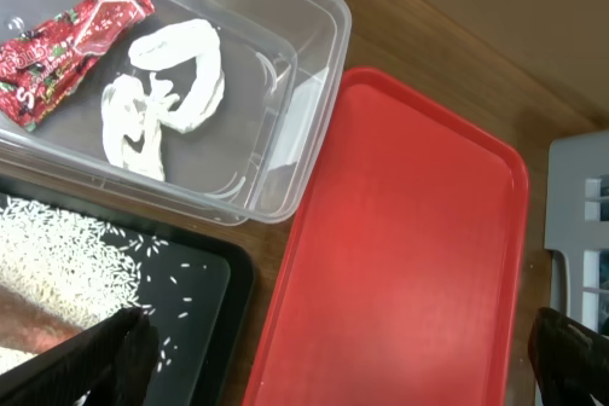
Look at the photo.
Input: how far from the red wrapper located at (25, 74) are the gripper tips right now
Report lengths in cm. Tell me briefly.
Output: About 30.8 centimetres straight-line.
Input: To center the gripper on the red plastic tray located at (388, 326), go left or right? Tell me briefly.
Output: The answer is right.
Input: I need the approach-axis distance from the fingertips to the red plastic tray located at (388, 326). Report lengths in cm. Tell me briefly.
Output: I'd say 22.6 centimetres.
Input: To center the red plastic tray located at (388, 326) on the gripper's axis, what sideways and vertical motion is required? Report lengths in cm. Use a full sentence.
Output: It's 4.7 centimetres to the right and 22.8 centimetres down in the gripper's frame.
